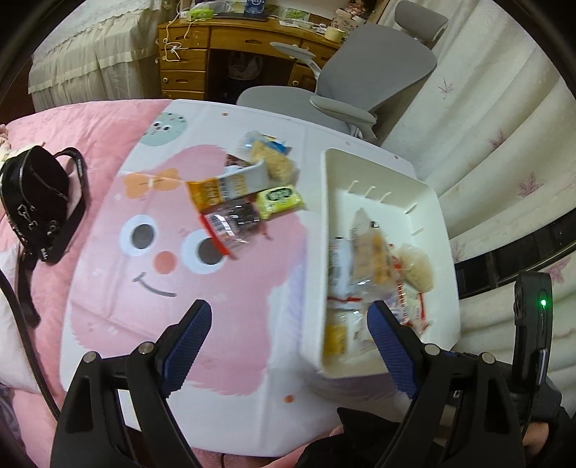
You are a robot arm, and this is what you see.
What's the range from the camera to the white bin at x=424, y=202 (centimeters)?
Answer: 37.9
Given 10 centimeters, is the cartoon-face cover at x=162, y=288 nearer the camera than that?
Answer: No.
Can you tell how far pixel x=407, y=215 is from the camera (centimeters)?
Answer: 42.8
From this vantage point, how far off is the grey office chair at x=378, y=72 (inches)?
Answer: 22.7
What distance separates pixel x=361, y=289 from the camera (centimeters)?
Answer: 27.6
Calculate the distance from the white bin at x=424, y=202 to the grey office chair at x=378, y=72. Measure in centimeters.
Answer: 57.7
